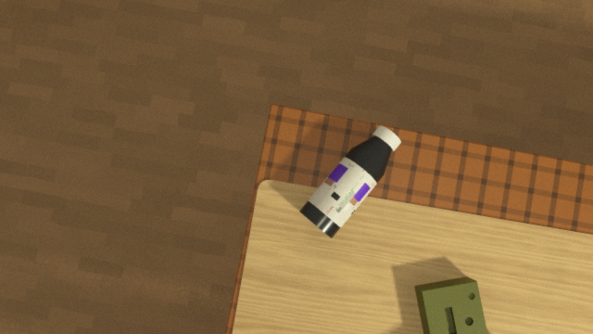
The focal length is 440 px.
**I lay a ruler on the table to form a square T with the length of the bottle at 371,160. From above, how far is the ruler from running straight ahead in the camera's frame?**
50 degrees.

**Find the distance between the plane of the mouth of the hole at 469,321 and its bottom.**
0.5 centimeters.

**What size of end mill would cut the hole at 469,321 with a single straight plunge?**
0.9 centimeters.

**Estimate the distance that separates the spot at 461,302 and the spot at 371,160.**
17.9 centimeters.

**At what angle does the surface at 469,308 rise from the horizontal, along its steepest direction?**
0 degrees.

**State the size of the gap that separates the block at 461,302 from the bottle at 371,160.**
10.8 centimeters.

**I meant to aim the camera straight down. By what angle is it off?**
4 degrees.

